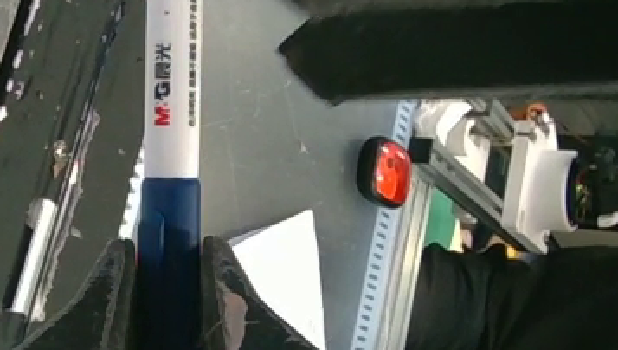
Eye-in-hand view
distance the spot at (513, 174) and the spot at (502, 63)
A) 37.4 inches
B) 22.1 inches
A) 37.4 inches
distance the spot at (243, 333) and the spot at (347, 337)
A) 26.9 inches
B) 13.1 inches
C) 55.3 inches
A) 26.9 inches
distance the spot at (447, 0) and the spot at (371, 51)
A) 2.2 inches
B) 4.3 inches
A) 2.2 inches
